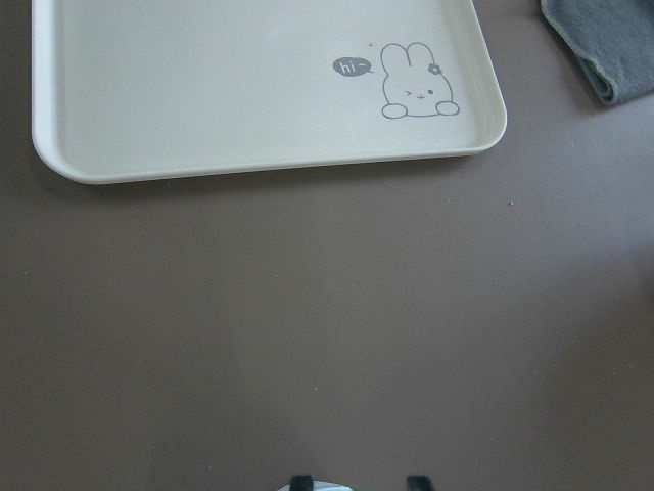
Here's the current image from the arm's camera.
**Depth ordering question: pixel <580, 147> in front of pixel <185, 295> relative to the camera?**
no

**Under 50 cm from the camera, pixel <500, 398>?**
yes

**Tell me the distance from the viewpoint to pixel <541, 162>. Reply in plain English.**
The depth is 35.0 cm.

